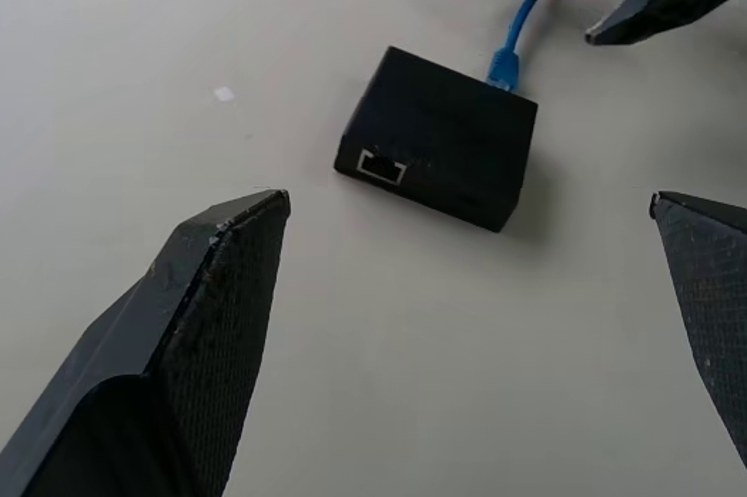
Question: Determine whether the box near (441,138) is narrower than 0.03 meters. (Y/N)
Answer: N

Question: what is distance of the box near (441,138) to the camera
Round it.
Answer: roughly 18 centimeters

